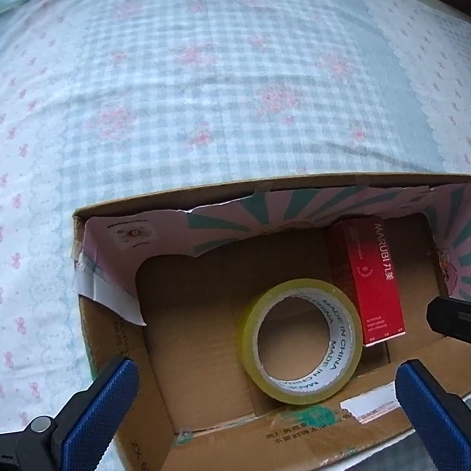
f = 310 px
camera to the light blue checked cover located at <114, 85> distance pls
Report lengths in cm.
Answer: 25.4 centimeters.
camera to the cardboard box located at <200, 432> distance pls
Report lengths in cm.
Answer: 22.3 centimeters.
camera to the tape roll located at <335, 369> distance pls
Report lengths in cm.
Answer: 23.6 centimeters.
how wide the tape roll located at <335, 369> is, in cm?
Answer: 9.7 centimeters.
